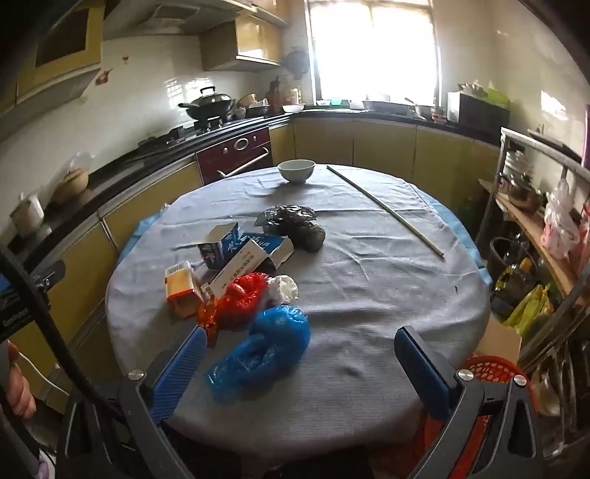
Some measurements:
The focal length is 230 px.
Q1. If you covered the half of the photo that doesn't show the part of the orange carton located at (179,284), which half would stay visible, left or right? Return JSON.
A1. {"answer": "left"}

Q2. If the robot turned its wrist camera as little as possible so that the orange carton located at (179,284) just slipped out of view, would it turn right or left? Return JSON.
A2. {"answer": "right"}

